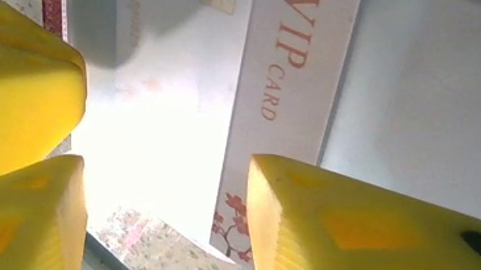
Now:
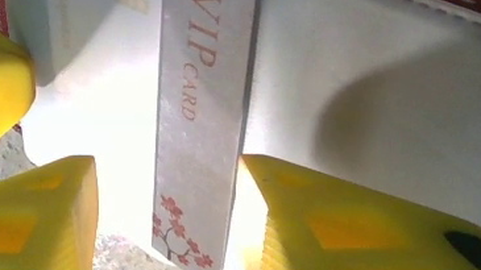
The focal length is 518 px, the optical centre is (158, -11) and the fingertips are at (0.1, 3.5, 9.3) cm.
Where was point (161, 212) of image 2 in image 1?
[224, 210]
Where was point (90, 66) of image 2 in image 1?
[161, 65]
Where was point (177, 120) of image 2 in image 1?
[254, 120]
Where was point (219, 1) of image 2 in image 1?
[317, 5]
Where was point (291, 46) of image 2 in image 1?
[391, 50]
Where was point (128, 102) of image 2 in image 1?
[200, 101]
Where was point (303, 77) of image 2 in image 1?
[401, 79]
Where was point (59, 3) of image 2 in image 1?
[131, 1]
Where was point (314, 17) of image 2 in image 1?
[420, 23]
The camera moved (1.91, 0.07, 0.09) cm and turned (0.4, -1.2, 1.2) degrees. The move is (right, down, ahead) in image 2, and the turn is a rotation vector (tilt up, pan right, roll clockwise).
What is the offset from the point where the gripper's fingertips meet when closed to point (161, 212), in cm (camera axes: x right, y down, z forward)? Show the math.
Same point in image 1: (224, 210)
Lens distortion: small
Without the rotation = (224, 210) rotated by (-0.4, 1.2, -1.2) degrees = (240, 213)
Shift in x = 240 - 161 = 79 px
Pixels from centre = 240 - 158 = 82 px
Depth = (focal length * move right - pixels from centre * move ahead) / shift = (518 * 1.91 - 82 * 0.09) / 79 = (989.38 - 7.38) / 79 = 982 / 79 = 12.4 cm
Right of the camera = (x - centre x) * depth / focal length = (161 - 158) * 12.4 / 518 = 0.1 cm
Down from the camera = (y - centre y) * depth / focal length = (212 - (-11)) * 12.4 / 518 = 5.3 cm
Offset = (right, down, depth) - fingertips = (0.1, 5.3, 12.4) - (0.1, 3.5, 9.3) = (0.0, 1.8, 3.1) cm
If I closed now, would that point be between the fingertips? no
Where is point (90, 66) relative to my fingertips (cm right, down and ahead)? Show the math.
Same point in image 1: (161, 65)
Lens distortion: small
Without the rotation = (161, 65) rotated by (-0.4, 1.2, -1.2) degrees = (173, 69)
Shift in x = 173 - 90 = 83 px
Pixels from centre = 173 - 158 = 15 px
Depth = (focal length * move right - pixels from centre * move ahead) / shift = (518 * 1.91 - 15 * 0.09) / 83 = (989.38 - 1.35) / 83 = 988.03 / 83 = 11.9 cm
Right of the camera = (x - centre x) * depth / focal length = (90 - 158) * 11.9 / 518 = -1.6 cm
Down from the camera = (y - centre y) * depth / focal length = (66 - (-11)) * 11.9 / 518 = 1.8 cm
Offset = (right, down, depth) - fingertips = (-1.6, 1.8, 11.9) - (0.1, 3.5, 9.3) = (-1.7, -1.7, 2.6) cm
If I closed now, would that point be between the fingertips? no
